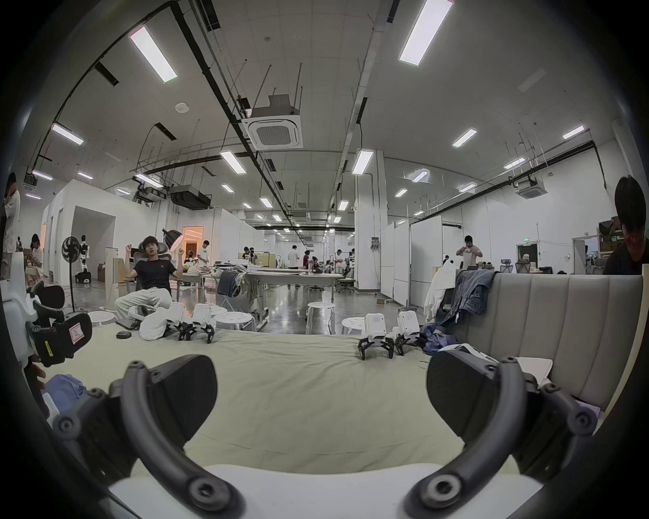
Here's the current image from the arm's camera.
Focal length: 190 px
### What's the distance to the point at (340, 221) from the camera position?
A. 12 ft
B. 24 ft
C. 50 ft
D. 100 ft
B

### What's the depth of the point at (291, 231) in this frame?
A. 15 ft
B. 9 ft
C. 6 ft
D. 25 ft
D

### what depth is the point at (170, 300) at
A. 10 ft
B. 16 ft
C. 7 ft
D. 4 ft
D

### Identify the one closer to the camera: the point at (186, 331) or the point at (251, 195).
A. the point at (186, 331)
B. the point at (251, 195)
A

### What is the distance between the camera and the point at (339, 241)?
A. 17 ft
B. 24 ft
C. 35 ft
B

### Please give distance of the point at (455, 309) from the point at (340, 221).
A. 71 ft
B. 23 ft
C. 40 ft
B

### How much distance lies between the point at (251, 195) and the point at (186, 331), point to point?
A. 16 ft
B. 10 ft
C. 26 ft
D. 6 ft
C

